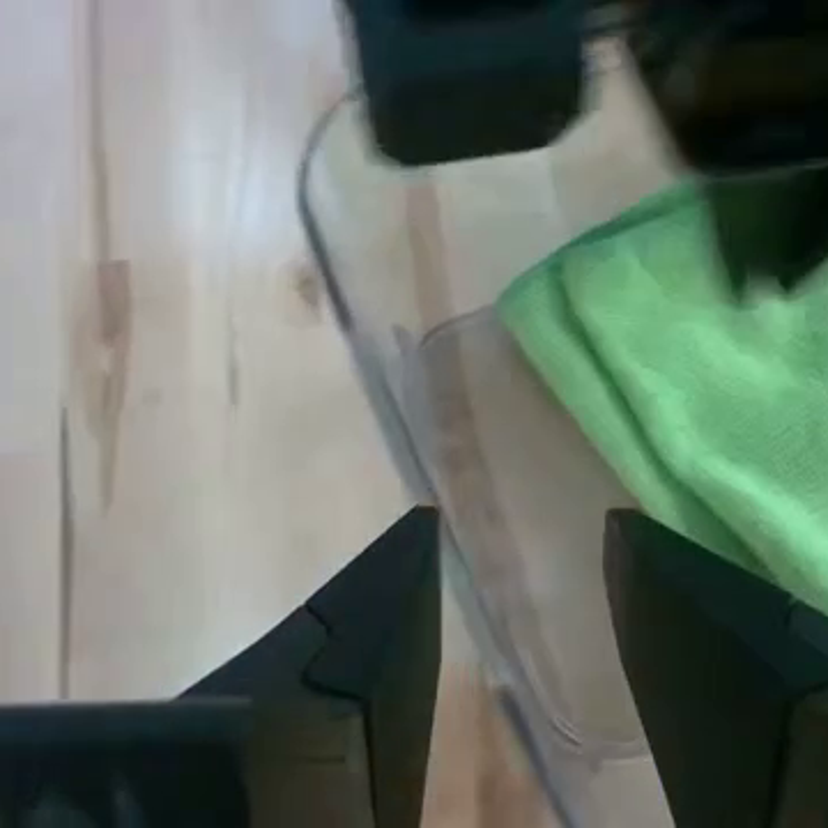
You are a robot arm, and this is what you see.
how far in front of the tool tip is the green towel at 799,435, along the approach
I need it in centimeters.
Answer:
about 11.2 centimeters
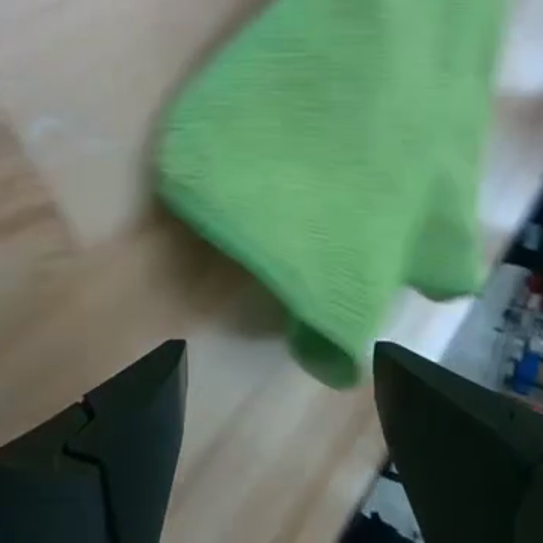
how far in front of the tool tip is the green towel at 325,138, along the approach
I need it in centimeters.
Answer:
about 4.4 centimeters
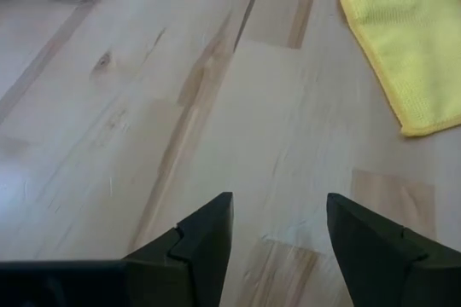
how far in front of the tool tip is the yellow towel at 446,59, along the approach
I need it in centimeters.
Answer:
about 9.6 centimeters
